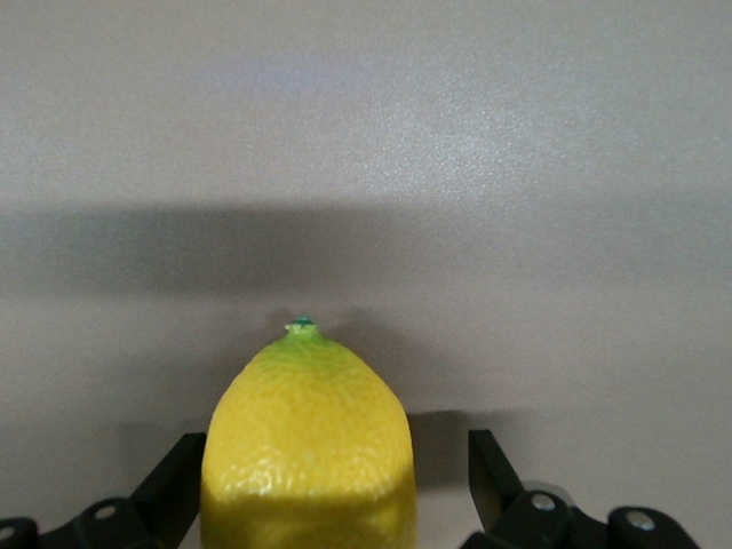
1. How far is the lemon near (310,445) from the end of the gripper fingers? Measure in centimetres. Tell me briefly.
6.7 cm.
